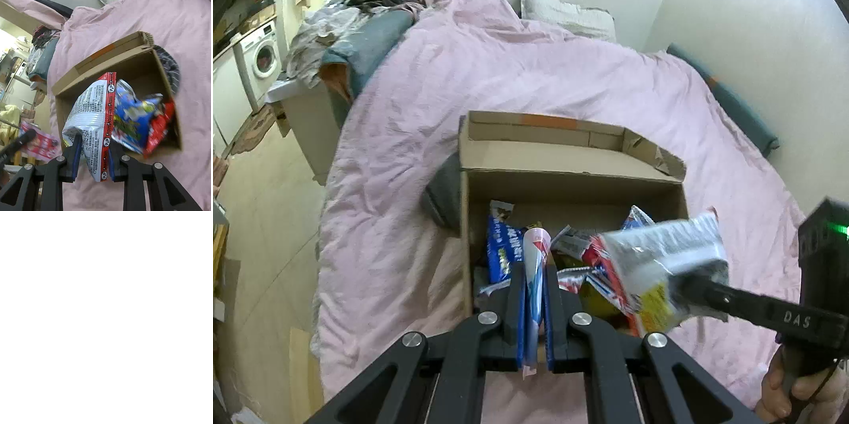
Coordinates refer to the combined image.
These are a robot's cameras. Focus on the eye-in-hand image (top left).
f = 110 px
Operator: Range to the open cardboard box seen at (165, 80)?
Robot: 6.2 in
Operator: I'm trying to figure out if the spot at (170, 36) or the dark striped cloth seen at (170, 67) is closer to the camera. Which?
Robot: The dark striped cloth seen at (170, 67)
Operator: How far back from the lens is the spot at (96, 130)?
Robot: 3.5 in
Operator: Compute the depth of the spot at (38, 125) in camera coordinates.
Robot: 66.3 in
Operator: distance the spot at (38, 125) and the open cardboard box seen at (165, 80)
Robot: 80.7 in
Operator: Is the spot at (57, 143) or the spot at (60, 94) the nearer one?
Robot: The spot at (57, 143)
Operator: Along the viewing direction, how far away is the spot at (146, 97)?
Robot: 6.7 in
